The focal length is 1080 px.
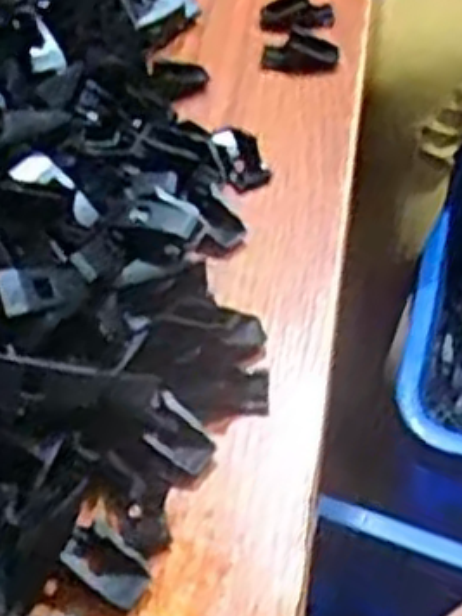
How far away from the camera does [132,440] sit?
1.319 feet

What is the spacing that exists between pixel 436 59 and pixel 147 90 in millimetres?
375

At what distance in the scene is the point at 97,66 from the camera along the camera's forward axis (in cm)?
52.3

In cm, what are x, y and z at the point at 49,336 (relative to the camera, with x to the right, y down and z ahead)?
(-6.8, 1.0, 41.2)

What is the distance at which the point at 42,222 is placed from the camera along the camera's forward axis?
1.440 feet

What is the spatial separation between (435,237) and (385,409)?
0.143 meters

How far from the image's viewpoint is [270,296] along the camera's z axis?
1.505ft

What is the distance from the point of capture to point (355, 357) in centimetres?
82.2

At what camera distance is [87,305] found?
0.426 meters

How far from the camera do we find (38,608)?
38.1 cm

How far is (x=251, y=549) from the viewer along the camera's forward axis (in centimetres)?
38.7

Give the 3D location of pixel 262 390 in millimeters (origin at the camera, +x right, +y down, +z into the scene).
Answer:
(12, 31, 428)

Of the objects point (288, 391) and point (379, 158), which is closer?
point (288, 391)

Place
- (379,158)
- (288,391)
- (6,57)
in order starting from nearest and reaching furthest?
(288,391)
(6,57)
(379,158)

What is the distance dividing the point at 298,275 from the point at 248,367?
2.09 inches

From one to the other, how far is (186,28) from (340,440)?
0.359 m

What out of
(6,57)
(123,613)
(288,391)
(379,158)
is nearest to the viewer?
(123,613)

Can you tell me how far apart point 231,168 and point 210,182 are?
0.016m

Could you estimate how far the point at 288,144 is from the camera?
52.4 cm

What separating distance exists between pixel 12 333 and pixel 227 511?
0.101 metres

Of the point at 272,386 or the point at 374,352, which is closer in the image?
the point at 272,386

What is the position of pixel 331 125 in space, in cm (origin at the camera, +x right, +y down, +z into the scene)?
(5.1, -9.2, 53.8)

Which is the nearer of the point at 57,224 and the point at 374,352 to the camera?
the point at 57,224
